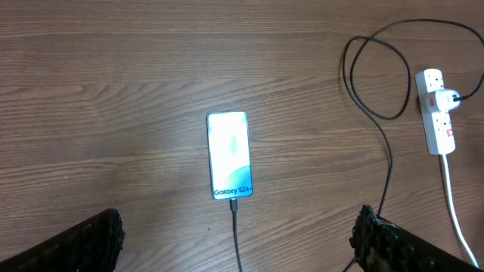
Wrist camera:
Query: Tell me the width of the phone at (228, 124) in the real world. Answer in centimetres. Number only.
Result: 7.3
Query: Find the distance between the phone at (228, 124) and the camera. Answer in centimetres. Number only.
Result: 45.6
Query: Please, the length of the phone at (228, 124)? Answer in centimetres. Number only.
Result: 15.9
